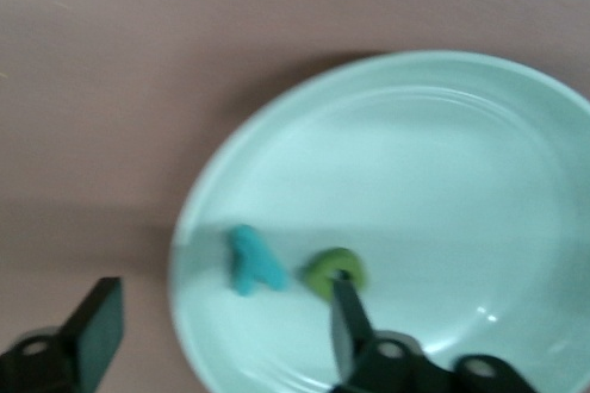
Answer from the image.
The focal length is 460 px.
(1) On which side, left or right, of the fingers is the pale green plate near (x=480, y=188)?
Options: left | right
Solution: right
(2) Quick check: fingertips to the pale green plate, along the approach axis, how far?
Options: 3.9 cm | 6.8 cm
Solution: 3.9 cm
